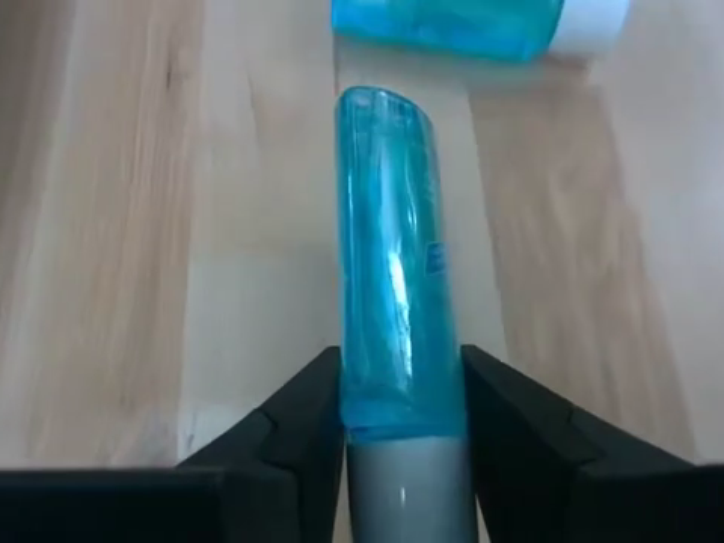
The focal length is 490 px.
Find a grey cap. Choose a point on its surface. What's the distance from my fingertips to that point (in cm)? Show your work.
Where the fingertips would meet: at (404, 361), depth ~ 11.0 cm
Grey cap: at (411, 492), depth ~ 7.6 cm
Ahead = object depth - fingertip depth = 7.6 - 11.0 = -3.4 cm
Right of the fingertips ~ -0.2 cm
Down from the fingertips ~ 1.5 cm
Straight-line distance = sqrt(ahead**2 + right**2 + down**2) = sqrt((-3.4)**2 + (-0.2)**2 + 1.5**2) = 3.7 cm
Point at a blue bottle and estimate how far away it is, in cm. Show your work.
Location: (495, 29)
Edges: (337, 30), (619, 30)
Size in the image = 619 - 337 = 282 px
Real size ~ 8.9 cm
Distance from the camera = focal length * real size / size in the image = 490 * 8.9 / 282 = 15.5 cm
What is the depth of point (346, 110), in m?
0.105
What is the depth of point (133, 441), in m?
0.121
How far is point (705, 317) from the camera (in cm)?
13.8
